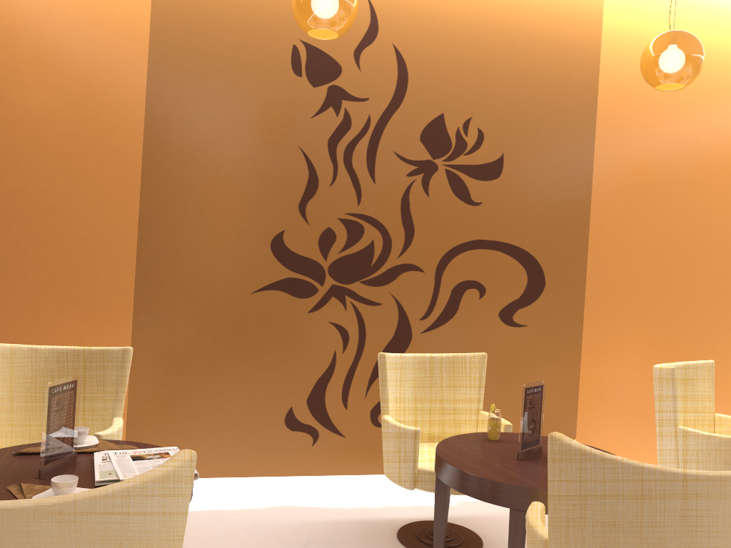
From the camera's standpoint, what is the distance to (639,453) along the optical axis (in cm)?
475

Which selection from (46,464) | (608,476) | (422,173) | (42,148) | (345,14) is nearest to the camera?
(608,476)

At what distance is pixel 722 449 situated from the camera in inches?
139

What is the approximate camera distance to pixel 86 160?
12.4 feet

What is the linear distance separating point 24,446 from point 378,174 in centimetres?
260

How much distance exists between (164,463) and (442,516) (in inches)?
73.0

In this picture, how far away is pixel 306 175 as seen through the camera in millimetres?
4101

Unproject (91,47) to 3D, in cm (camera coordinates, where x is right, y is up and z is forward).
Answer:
(-163, 135, 378)

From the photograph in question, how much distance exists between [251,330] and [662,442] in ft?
8.58

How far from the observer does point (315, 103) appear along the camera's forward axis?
4.11 metres

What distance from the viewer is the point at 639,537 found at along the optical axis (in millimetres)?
1750

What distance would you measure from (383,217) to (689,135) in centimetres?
249

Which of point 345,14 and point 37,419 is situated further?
point 37,419

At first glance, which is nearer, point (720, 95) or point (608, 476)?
point (608, 476)

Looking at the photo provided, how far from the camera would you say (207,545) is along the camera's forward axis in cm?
327

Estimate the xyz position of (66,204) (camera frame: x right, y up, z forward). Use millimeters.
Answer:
(-1775, 414, 3762)

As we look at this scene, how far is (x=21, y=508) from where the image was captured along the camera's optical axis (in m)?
1.21

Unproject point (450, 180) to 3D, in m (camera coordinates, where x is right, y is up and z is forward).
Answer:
(0.58, 0.64, 4.34)

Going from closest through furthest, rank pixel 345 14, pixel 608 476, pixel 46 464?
pixel 608 476, pixel 46 464, pixel 345 14

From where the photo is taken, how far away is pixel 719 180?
16.0ft

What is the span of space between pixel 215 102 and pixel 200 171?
444 mm

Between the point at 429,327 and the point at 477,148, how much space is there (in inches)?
50.5

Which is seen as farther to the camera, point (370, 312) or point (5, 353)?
point (370, 312)
